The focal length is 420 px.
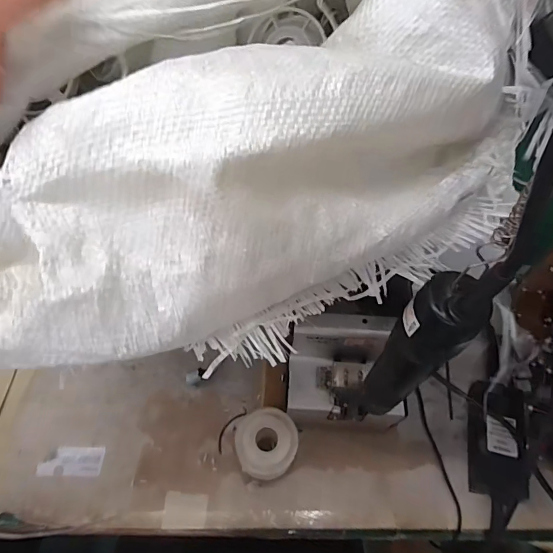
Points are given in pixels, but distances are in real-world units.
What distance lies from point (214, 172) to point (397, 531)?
17.94 inches

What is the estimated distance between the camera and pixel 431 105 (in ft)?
0.60

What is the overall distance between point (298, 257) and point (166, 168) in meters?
0.07

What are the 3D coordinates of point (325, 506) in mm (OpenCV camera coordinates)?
(52, 247, 457)

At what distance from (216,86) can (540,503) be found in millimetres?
513

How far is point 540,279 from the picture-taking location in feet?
1.78

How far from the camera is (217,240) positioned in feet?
0.54

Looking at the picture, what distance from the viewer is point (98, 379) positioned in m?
0.51

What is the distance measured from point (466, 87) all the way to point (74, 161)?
0.17 meters

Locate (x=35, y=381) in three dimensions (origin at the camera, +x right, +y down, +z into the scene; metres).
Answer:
(-0.292, 0.126, 0.505)

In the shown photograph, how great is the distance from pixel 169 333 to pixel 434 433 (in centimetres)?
42.0

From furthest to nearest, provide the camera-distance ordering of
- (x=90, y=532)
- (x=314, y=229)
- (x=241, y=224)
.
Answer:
(x=90, y=532) → (x=314, y=229) → (x=241, y=224)

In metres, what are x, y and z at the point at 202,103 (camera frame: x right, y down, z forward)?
(-0.028, -0.065, 0.153)

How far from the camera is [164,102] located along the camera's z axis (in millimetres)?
152

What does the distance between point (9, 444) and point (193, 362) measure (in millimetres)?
218

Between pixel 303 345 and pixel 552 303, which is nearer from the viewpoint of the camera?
pixel 303 345

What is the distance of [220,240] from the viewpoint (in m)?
0.17

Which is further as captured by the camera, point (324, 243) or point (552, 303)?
point (552, 303)

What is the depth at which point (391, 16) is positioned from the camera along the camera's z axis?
0.20m

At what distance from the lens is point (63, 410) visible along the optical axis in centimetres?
48.8

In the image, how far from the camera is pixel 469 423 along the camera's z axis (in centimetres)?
50.6

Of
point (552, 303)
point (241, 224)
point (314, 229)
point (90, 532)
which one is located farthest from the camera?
point (552, 303)

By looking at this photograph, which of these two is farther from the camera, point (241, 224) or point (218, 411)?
point (218, 411)
